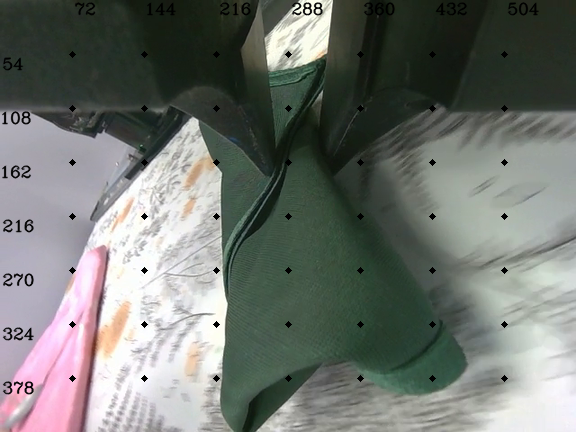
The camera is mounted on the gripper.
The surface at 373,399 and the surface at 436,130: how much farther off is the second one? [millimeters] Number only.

22

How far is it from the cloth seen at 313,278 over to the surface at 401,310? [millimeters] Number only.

21

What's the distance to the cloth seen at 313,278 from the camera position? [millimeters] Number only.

80

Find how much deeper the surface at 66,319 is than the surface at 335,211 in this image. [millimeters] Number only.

344

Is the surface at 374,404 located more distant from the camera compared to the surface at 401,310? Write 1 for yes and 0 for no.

1

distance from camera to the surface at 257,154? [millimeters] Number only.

112

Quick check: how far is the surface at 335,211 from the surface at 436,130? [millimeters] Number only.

51

